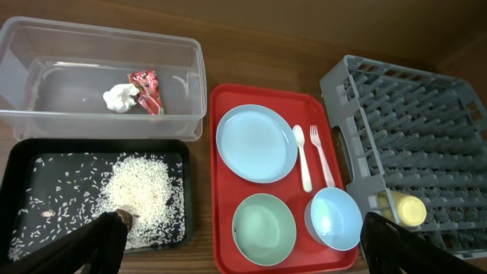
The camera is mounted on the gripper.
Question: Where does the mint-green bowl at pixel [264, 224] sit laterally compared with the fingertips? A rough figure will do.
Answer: right 39 millimeters

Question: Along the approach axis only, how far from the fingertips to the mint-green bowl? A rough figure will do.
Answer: 280 millimeters

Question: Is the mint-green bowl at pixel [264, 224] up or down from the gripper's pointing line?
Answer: down

